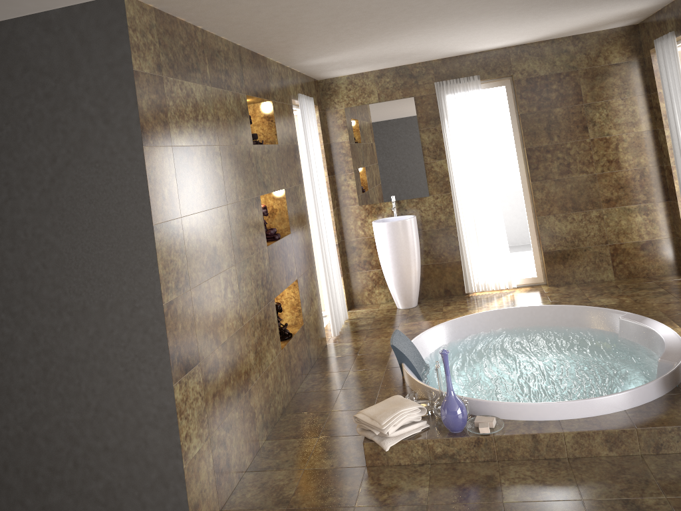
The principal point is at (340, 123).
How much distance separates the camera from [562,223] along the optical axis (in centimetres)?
585

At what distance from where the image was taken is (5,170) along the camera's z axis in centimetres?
275

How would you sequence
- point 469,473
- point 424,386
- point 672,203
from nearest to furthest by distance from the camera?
point 469,473 < point 424,386 < point 672,203

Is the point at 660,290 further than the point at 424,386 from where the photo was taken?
Yes

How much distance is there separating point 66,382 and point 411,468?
173 cm

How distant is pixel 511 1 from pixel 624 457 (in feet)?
8.98

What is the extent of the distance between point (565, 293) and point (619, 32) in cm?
265

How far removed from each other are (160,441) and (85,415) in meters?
0.38

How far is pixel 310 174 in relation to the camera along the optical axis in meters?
5.30

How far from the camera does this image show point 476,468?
2.82m

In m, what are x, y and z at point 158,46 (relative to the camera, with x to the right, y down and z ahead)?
(-0.92, -0.39, 2.91)

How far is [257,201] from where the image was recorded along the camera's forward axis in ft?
12.9

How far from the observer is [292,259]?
451 centimetres

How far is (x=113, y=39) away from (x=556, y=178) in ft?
15.3

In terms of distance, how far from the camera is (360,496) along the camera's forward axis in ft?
8.96

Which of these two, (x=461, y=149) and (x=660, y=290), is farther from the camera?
(x=461, y=149)

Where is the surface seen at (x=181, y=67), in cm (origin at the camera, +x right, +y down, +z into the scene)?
(-86, -30, 313)

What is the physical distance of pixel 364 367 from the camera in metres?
4.38

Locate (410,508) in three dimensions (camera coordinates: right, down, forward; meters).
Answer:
(0.32, 1.73, 2.59)

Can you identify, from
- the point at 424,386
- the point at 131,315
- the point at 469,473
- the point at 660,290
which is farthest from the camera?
the point at 660,290

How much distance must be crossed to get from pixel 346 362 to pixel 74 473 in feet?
7.61

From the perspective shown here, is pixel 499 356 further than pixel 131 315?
Yes

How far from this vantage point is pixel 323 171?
18.9 ft
